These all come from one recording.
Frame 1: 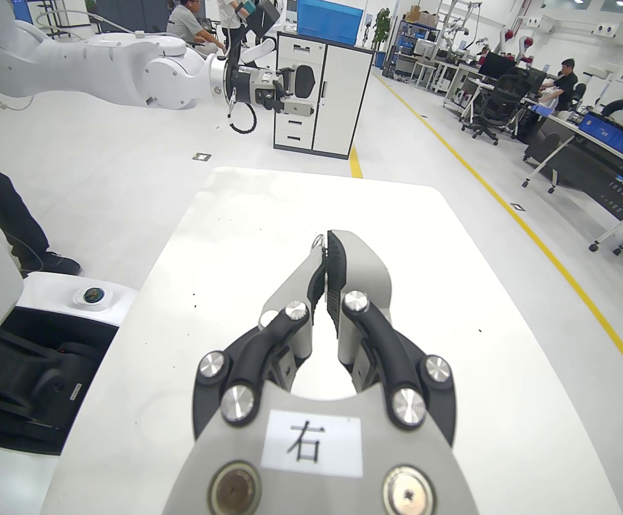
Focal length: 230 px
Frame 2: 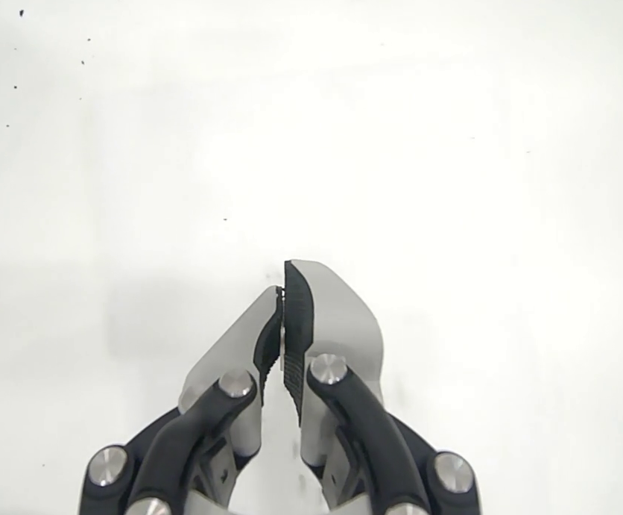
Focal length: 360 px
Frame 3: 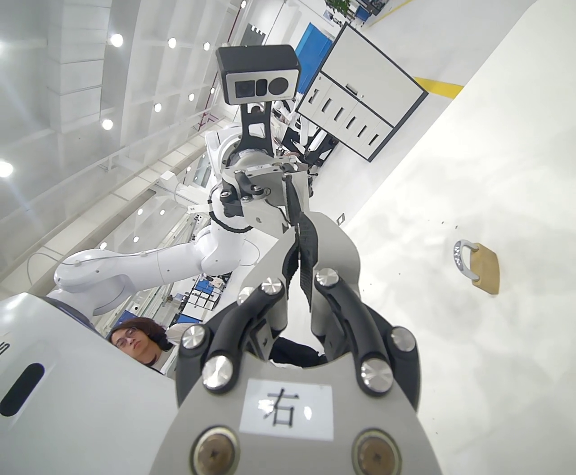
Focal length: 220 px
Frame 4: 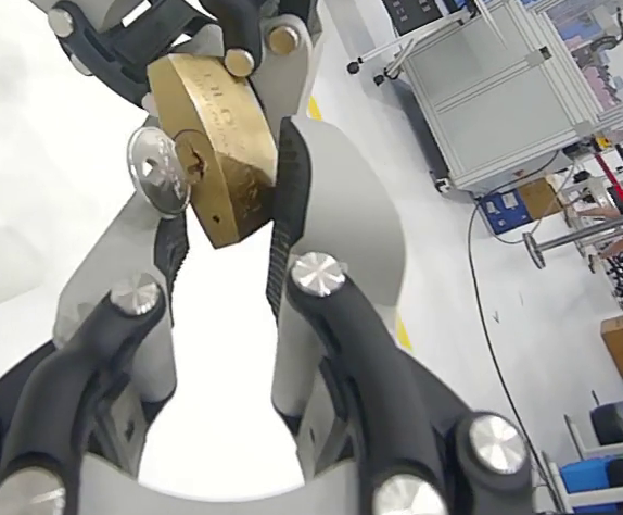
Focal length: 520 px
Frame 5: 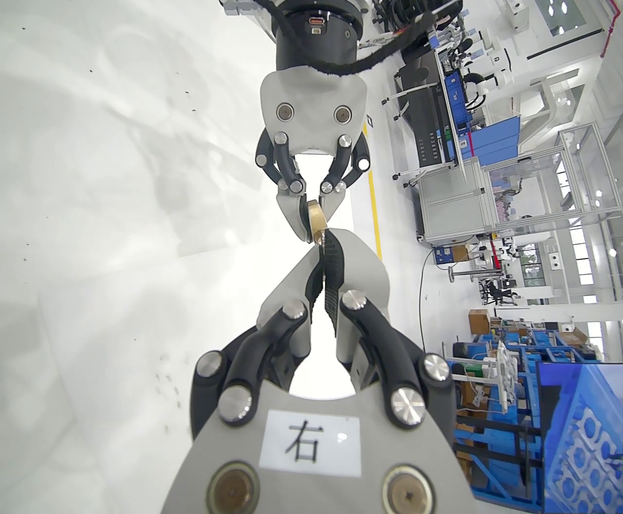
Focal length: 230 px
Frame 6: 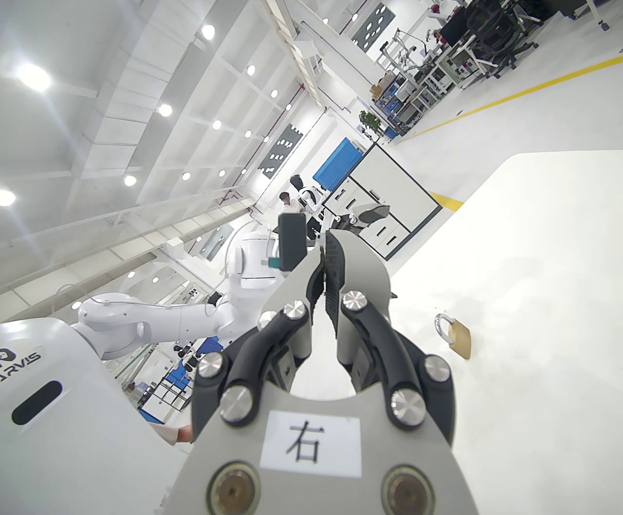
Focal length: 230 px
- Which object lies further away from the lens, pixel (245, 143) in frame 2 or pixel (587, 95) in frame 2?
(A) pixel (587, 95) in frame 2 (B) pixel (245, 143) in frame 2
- A
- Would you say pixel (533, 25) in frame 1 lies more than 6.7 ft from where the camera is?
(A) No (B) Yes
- B
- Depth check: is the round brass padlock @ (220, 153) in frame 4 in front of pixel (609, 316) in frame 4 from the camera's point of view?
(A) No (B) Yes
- B
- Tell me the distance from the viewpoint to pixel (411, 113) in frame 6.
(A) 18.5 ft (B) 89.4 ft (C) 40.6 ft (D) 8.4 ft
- A
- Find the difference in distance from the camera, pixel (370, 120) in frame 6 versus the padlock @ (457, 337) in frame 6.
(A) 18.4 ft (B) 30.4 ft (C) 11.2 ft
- A
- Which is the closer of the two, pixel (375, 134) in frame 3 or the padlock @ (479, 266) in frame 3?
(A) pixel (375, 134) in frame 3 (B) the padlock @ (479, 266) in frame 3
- B
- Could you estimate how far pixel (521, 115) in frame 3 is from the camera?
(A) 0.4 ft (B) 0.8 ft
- B
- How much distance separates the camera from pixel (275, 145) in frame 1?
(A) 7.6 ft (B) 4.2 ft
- A
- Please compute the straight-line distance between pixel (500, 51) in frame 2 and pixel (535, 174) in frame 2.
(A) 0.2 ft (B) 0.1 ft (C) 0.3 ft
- A
